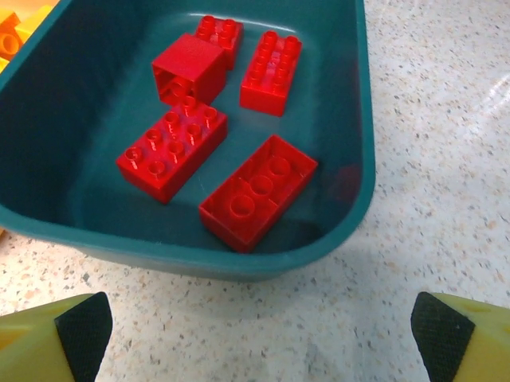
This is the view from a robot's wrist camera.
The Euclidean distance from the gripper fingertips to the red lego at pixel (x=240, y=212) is 0.071 meters.
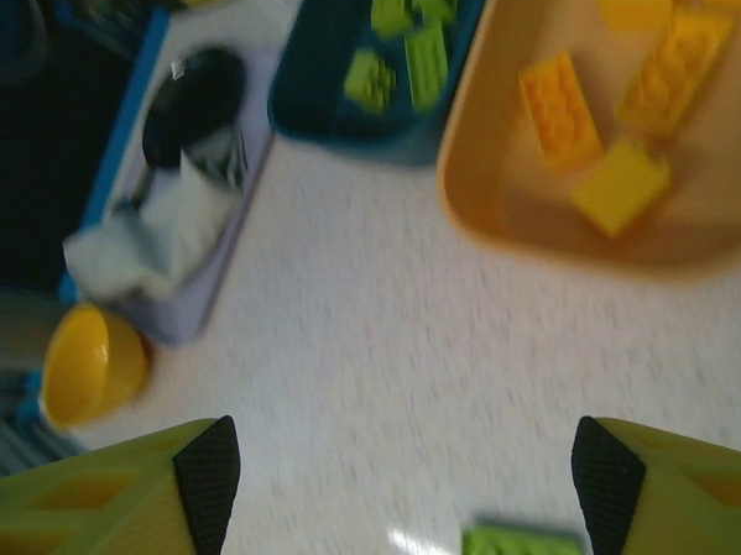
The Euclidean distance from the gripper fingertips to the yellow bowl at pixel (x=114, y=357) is 0.421 meters.
